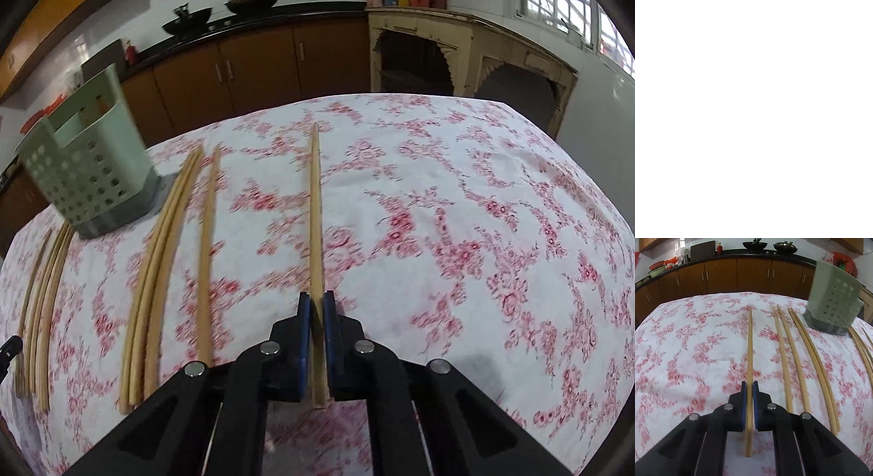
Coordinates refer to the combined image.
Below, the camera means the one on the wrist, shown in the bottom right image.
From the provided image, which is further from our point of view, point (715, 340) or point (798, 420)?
point (715, 340)

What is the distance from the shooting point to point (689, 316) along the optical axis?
22.0cm

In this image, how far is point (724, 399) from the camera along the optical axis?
0.12 m

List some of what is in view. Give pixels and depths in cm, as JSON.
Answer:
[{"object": "pale green perforated utensil holder", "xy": [836, 298], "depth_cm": 14.7}, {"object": "red-flowered white cloth", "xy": [677, 357], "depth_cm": 14.8}]

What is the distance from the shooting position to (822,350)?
6.90 inches

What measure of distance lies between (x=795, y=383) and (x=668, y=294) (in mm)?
1796

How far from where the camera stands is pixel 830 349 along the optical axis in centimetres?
17.9

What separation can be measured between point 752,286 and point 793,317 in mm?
1189

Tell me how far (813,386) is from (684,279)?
1593mm

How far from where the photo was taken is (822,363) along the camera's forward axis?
153 millimetres

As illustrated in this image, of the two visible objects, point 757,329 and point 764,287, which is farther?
point 764,287

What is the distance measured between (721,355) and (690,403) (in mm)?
80

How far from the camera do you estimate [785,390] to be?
129mm

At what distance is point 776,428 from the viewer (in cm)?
5.6

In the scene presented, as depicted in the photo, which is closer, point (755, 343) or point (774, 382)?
point (774, 382)

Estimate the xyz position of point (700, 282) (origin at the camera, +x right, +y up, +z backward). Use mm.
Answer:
(-645, 909, -1030)

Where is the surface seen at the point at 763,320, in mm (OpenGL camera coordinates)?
(20, 72, -214)

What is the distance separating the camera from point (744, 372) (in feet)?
0.46
